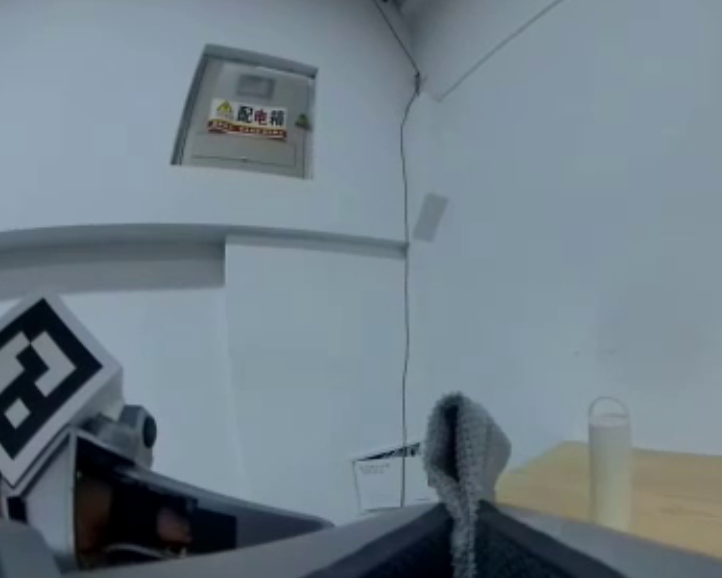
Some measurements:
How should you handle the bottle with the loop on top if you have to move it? Grip it gently around the body and keep it upright so it doesn't tip or spill.
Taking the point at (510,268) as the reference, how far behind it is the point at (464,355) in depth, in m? 0.170 metres, approximately.
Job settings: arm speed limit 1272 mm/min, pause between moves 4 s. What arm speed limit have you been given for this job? 1272 mm/min
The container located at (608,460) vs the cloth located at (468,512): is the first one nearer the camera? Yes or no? no
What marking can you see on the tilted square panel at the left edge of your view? It has a blocky black-and-white pattern like a fiducial marker.
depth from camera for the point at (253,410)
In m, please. Roughly 0.965 metres from the viewpoint.
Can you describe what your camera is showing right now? I see a corner of a white-walled room with a labelled electrical panel and a hanging cable, a wooden surface with a pale bottle on the right, and a grey textured cloth held up at my gripper.
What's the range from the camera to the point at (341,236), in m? Approximately 1.169 metres.
